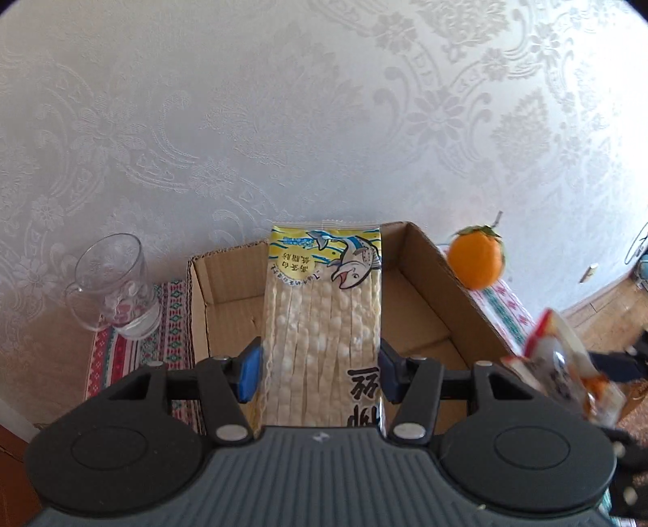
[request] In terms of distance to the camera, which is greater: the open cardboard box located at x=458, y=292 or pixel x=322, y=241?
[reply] The open cardboard box located at x=458, y=292 is further away.
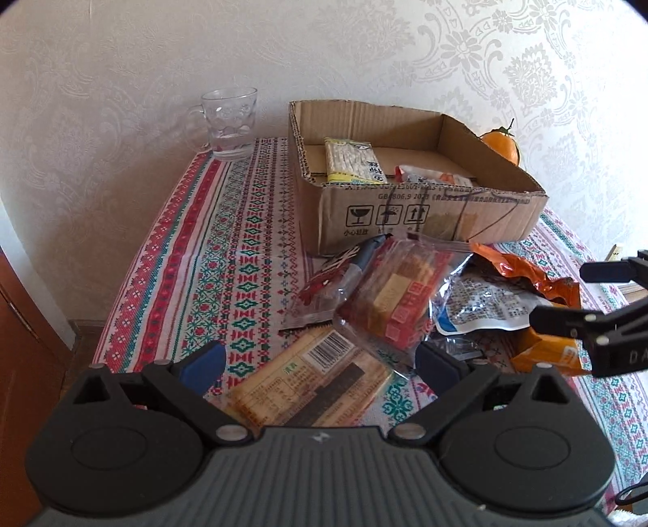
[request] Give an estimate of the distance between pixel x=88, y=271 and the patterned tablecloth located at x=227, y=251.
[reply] The distance is about 58.9 cm.
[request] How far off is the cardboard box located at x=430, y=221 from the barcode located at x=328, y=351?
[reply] Somewhere around 14.3 cm.
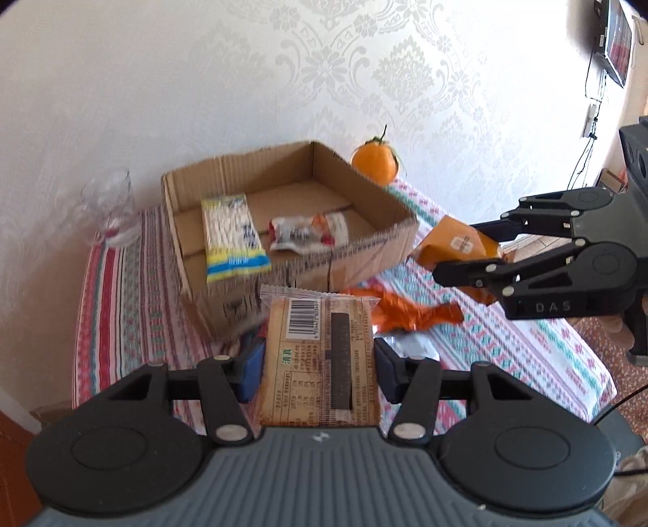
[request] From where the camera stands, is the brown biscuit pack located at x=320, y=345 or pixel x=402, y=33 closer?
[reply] That would be the brown biscuit pack located at x=320, y=345.
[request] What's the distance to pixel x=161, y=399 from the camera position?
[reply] 7.0 cm.
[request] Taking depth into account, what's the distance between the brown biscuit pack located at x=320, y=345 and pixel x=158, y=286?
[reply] About 27.1 cm apart.
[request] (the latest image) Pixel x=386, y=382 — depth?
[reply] Depth: 10.6 cm.
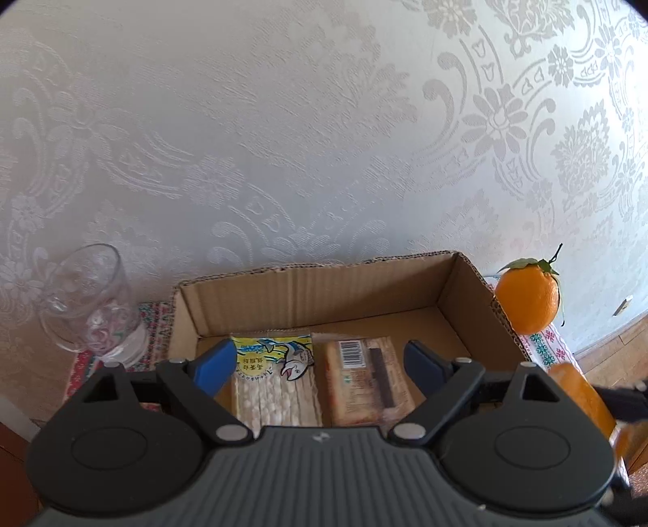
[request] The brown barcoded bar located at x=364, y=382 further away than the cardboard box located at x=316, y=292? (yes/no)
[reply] No.
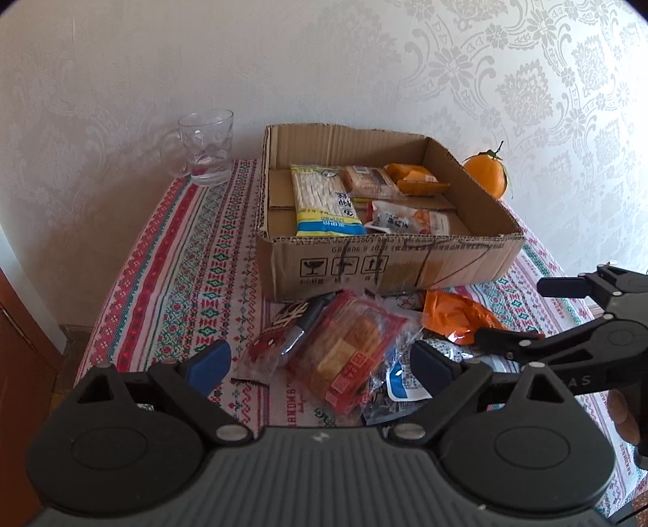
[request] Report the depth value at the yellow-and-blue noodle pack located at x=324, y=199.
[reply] 32.6 cm or so.
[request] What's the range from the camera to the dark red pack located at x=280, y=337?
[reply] Around 18.9 cm.
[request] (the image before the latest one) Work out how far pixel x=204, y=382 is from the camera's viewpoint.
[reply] It's about 10.4 cm away.
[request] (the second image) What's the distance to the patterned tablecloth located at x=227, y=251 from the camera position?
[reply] 24.8 cm from the camera.
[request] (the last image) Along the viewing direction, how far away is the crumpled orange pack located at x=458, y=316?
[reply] Approximately 22.9 cm.
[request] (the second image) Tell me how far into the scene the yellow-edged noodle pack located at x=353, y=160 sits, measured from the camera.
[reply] It's about 33.6 cm away.
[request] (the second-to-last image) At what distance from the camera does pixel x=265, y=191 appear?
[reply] About 23.3 cm.
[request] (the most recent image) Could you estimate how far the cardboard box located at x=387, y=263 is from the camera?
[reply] I'd say 23.9 cm.
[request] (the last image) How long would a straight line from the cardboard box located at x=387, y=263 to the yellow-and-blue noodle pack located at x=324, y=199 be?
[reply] I'd say 12.4 cm.
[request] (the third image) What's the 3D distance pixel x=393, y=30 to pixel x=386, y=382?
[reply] 58.0 cm or so.
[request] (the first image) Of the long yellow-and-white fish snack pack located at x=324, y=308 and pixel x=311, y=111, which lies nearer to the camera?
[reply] The long yellow-and-white fish snack pack located at x=324, y=308 is closest.
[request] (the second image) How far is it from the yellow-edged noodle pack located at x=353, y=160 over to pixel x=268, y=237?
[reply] That's roughly 14.5 cm.
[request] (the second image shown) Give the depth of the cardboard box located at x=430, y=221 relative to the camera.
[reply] Maybe 24.0 cm.
